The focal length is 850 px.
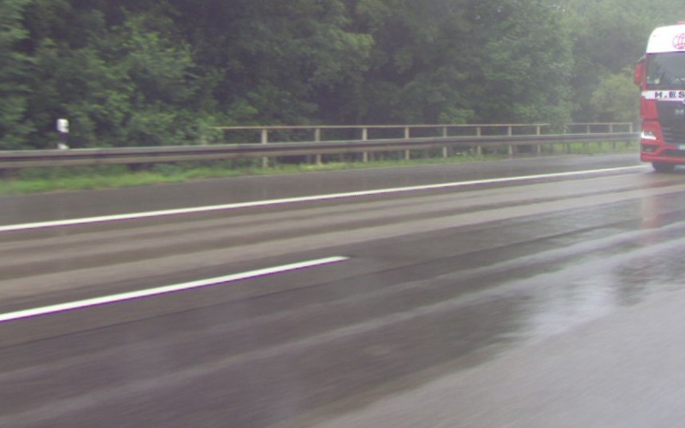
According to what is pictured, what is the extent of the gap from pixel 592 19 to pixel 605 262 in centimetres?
4867

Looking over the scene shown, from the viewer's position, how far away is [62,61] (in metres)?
20.3

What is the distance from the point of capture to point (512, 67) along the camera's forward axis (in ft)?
110

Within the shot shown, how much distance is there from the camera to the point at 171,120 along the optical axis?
21.5 m

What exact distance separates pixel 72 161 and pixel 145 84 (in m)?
6.47

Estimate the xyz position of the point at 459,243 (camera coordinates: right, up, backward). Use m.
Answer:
(1.20, -0.29, -9.73)

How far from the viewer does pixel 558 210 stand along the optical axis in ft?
44.1

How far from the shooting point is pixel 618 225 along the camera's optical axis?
11816 mm

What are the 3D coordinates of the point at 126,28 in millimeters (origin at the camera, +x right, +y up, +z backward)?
(-5605, 4655, -21490)

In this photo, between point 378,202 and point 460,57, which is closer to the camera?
point 378,202

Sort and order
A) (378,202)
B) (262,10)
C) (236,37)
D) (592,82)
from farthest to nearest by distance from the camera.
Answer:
(592,82) > (262,10) > (236,37) > (378,202)

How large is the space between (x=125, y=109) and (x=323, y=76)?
14.0m

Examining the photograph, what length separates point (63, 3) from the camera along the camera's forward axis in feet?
66.8

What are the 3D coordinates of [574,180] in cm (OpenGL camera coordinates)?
(472, 74, -1931)

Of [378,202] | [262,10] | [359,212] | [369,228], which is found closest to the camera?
[369,228]

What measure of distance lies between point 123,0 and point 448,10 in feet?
51.7

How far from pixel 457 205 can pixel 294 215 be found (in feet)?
9.74

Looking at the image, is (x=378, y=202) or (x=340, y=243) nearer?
(x=340, y=243)

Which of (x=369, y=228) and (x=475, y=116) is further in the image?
(x=475, y=116)

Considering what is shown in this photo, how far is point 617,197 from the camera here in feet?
53.1

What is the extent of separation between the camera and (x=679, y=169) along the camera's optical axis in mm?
23704

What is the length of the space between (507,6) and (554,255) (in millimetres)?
26908

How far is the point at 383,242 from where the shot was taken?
9726mm
